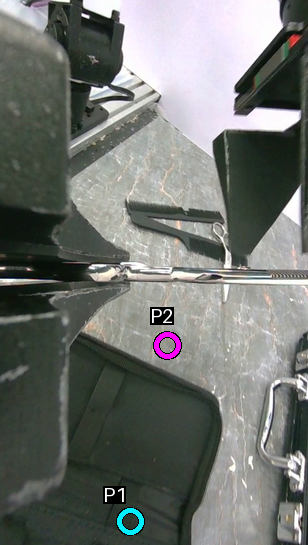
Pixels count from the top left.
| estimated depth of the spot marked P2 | 33.2 cm |
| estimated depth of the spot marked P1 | 22.1 cm |
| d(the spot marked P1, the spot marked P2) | 15.7 cm |
